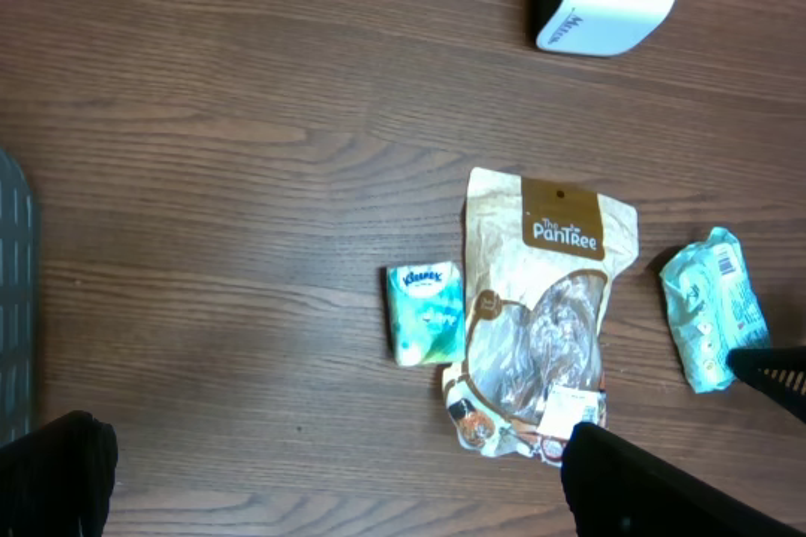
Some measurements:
L/R offset from the jaws to the tan snack bag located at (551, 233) (centimeters; use signs: + is right)	17.2
L/R offset from the jaws to the teal packet located at (717, 322) (centimeters; use signs: + is right)	31.7
approach-axis distance from the fingertips to the tan snack bag (centimeters)	28.6
